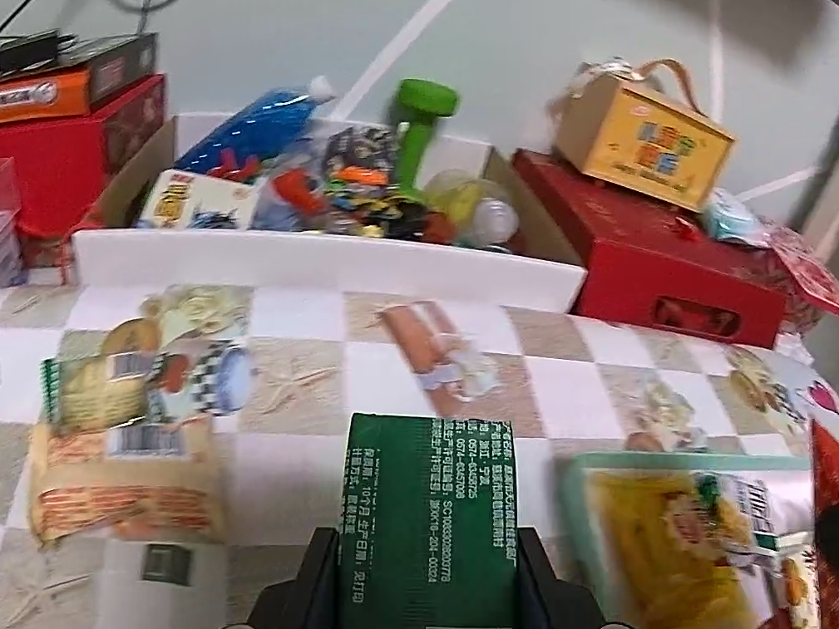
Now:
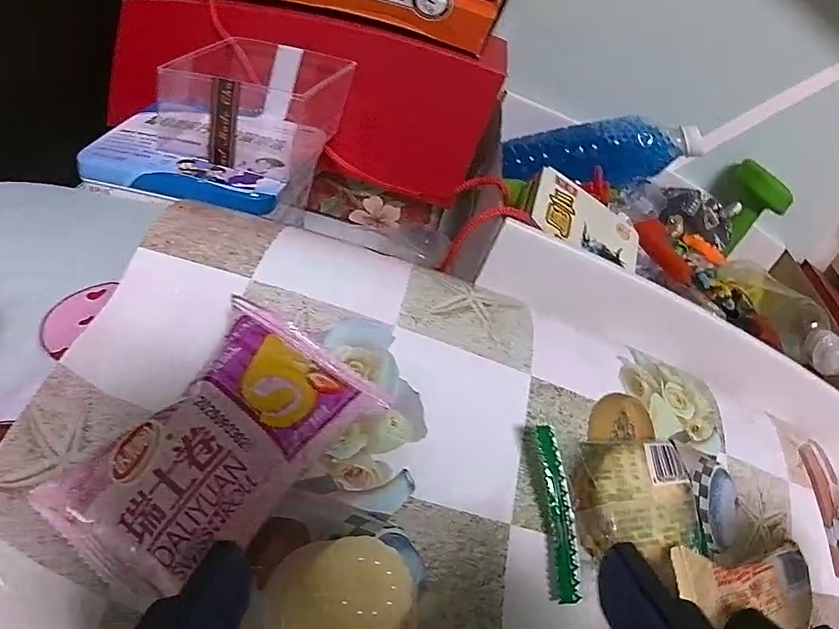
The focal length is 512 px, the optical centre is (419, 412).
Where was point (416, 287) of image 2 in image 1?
[9, 301]
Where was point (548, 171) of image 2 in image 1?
[166, 174]
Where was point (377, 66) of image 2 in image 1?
[27, 152]
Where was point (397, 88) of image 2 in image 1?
[42, 162]
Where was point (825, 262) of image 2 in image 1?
[544, 143]
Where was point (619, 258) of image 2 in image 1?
[231, 217]
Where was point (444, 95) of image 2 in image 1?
[70, 154]
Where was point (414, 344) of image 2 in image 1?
[1, 335]
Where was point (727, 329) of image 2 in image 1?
[272, 236]
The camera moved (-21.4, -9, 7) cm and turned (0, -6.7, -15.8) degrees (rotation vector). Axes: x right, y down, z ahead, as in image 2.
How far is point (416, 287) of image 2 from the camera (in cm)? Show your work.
Same point in image 1: (9, 301)
Lens distortion: too large to triangulate
Estimated depth ~ 21.8 cm
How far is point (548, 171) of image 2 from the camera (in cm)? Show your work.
Same point in image 1: (166, 174)
Lens distortion: too large to triangulate
Estimated depth ~ 34.5 cm
